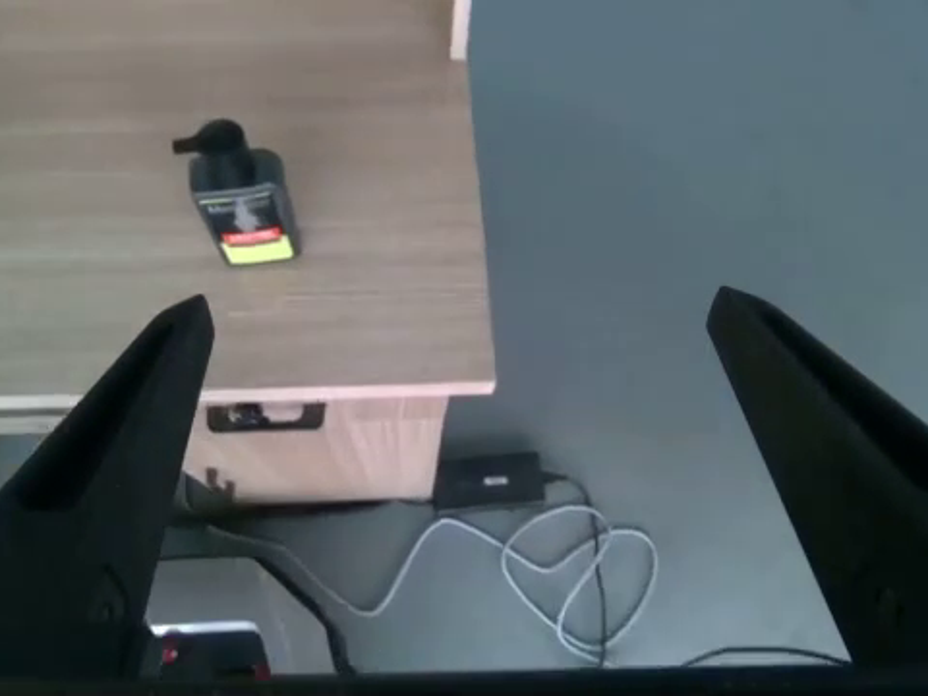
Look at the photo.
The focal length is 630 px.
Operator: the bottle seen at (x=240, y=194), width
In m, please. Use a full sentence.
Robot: In reality, the bottle seen at (x=240, y=194) is 0.062 m wide.
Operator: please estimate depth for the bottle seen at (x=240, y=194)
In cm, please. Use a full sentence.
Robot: The z-distance from the camera to the bottle seen at (x=240, y=194) is 42.8 cm.
